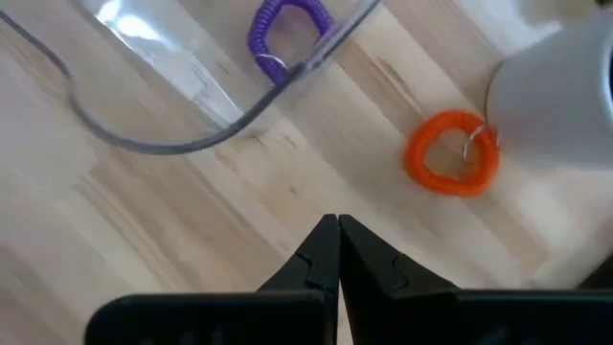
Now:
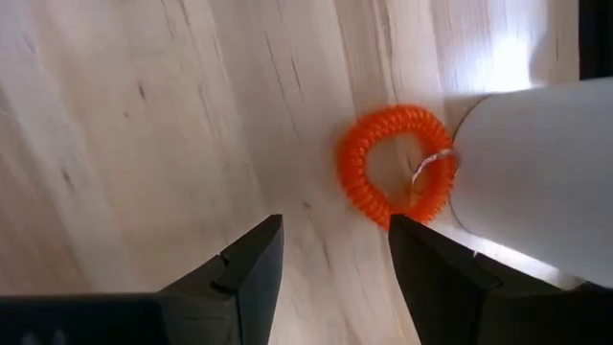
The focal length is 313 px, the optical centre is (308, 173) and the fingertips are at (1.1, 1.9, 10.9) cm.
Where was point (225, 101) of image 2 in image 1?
[331, 174]
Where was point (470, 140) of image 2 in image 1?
[497, 109]
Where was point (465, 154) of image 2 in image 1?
[498, 120]
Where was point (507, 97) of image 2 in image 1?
[517, 57]
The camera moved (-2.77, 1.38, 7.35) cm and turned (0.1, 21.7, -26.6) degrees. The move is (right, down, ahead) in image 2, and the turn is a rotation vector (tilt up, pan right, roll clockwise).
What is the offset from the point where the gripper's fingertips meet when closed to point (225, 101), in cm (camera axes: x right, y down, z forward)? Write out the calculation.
In image 1: (331, 174)
Lens distortion: small
Without the rotation = (331, 174) rotated by (-0.1, -21.7, 26.6) degrees = (211, 157)
Shift in y = 157 − 101 = 56 px
Pixels from centre = 157 − 173 = -16 px
Depth = (focal length × move down − pixels from centre × move ahead) / shift = (313 × 1.38 − (-16) × 7.35) / 56 = (431.94 − (-117.6)) / 56 = 549.54 / 56 = 9.8 cm
Right of the camera = (x − centre x) × depth / focal length = (225 − 308) × 9.8 / 313 = -2.6 cm
Down from the camera = (y − centre y) × depth / focal length = (101 − 173) × 9.8 / 313 = -2.3 cm
Offset = (right, down, depth) − fingertips = (-2.6, -2.3, 9.8) − (1.1, 1.9, 10.9) = (-3.7, -4.2, -1.1) cm
Would the fingertips close on that exact spot? no
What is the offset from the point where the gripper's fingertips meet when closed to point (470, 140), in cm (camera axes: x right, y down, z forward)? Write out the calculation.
In image 1: (497, 109)
Lens distortion: small
Without the rotation = (497, 109) rotated by (-0.1, -21.7, 26.6) degrees = (370, 172)
Shift in x = 370 − 470 = -100 px
Pixels from centre = 370 − 308 = 62 px
Depth = (focal length × move right − pixels from centre × move ahead) / shift = (313 × (-2.77) − 62 × 7.35) / (-100) = (-867.01 − 455.7) / (-100) = -1322.71 / (-100) = 13.2 cm
Right of the camera = (x − centre x) × depth / focal length = (470 − 308) × 13.2 / 313 = 6.8 cm
Down from the camera = (y − centre y) × depth / focal length = (140 − 173) × 13.2 / 313 = -1.4 cm
Offset = (right, down, depth) − fingertips = (6.8, -1.4, 13.2) − (1.1, 1.9, 10.9) = (5.7, -3.3, 2.3) cm
Would the fingertips close on that exact spot? no
